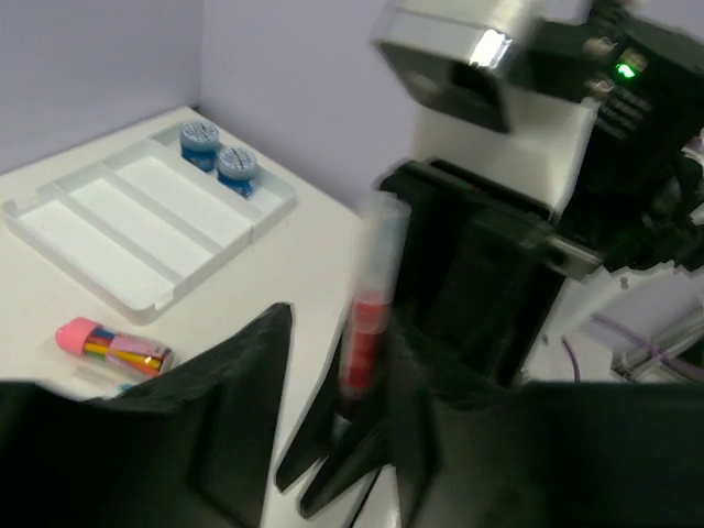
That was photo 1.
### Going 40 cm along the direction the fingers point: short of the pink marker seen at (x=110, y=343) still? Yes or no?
no

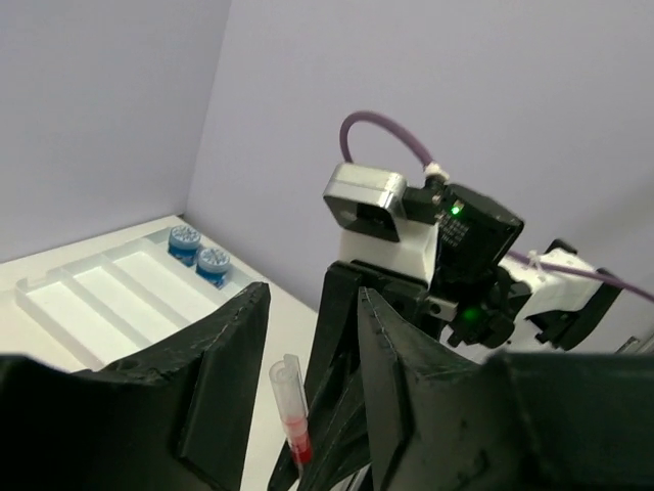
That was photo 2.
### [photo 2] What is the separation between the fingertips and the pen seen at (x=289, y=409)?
roughly 5.4 cm

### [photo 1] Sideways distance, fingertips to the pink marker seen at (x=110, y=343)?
27.3 cm left

